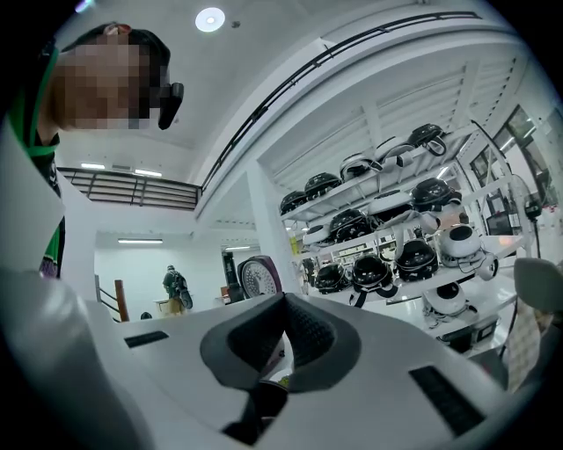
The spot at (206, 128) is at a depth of 317.5 cm.
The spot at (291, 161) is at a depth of 202.7 cm.
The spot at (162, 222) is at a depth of 254.3 cm.
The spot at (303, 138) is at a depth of 133.4 cm.
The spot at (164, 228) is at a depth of 272.7 cm.
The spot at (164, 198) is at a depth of 259.4 cm.
